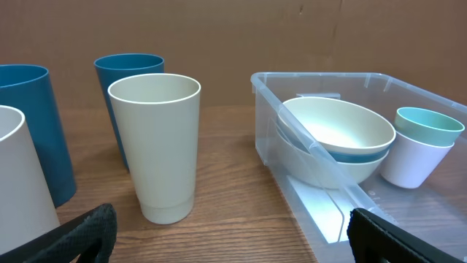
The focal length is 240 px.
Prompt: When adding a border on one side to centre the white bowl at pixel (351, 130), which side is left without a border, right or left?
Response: left

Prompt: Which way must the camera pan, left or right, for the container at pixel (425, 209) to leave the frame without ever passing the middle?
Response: left

